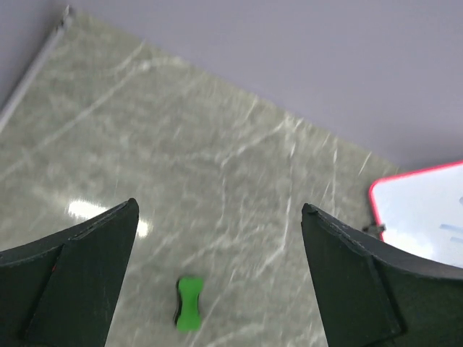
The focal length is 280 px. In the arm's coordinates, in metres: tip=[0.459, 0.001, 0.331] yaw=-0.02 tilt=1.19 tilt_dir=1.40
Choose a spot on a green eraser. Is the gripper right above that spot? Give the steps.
Green eraser: pixel (187, 319)
Where the gripper would land: (154, 240)
Gap right in the picture ≈ 0.053 m
Gap up in the picture ≈ -0.112 m
Picture right, in the arm's axes = (cos(yaw), sin(yaw)) = (cos(-0.02), sin(-0.02)) = (1.000, -0.020)
Picture up, in the arm's axes = (-sin(yaw), cos(yaw)) = (0.020, 1.000)
Move = gap right × picture right + gap up × picture up = 0.053 × (1.000, -0.020) + (-0.112) × (0.020, 1.000) = (0.051, -0.113) m
Goal = tip + move = (0.459, 0.001) + (0.051, -0.113) = (0.510, -0.112) m
Length of the move = √(0.051² + (-0.113)²) = 0.124 m
Lined up (within 0.02 m)? 0.124 ≥ 0.02, so no
